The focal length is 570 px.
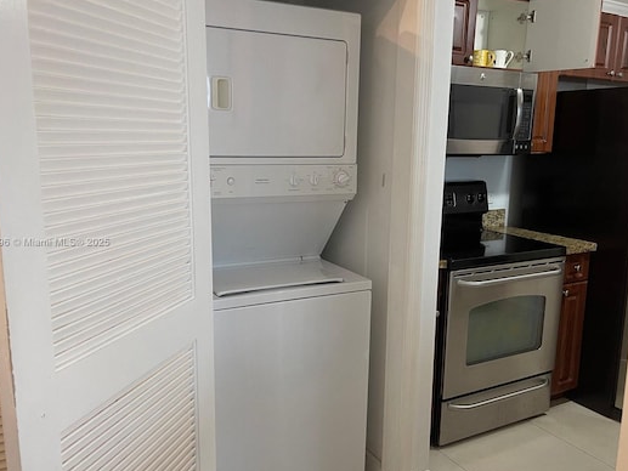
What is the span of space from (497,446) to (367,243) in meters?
1.19

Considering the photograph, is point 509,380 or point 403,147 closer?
point 403,147

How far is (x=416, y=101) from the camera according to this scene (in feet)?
6.22

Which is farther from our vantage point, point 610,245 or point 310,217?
point 610,245

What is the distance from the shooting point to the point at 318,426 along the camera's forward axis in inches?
82.1

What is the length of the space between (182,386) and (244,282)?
1.99ft

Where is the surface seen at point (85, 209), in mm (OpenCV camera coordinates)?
(-408, -46, 1040)

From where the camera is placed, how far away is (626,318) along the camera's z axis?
268 centimetres

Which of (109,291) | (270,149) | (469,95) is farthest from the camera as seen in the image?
(469,95)

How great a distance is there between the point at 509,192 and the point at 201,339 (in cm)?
239

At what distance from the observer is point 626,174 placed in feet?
8.53

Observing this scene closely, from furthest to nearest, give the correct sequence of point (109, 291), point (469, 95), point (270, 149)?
point (469, 95) → point (270, 149) → point (109, 291)

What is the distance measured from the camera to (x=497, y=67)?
2.61 meters

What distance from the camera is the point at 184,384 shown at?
1.42m

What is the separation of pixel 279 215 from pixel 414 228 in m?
0.49

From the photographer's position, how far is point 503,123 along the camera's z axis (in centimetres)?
258

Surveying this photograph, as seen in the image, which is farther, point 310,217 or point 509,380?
point 509,380

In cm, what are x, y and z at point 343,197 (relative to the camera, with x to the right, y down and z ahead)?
(11, -14, 214)

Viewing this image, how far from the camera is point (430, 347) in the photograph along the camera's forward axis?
210 centimetres

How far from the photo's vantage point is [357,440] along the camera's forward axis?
2.18 m

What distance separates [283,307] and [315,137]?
608 mm

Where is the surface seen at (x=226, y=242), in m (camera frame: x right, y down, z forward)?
(-0.32, 0.02, 2.10)

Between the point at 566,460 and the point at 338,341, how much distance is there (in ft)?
4.13
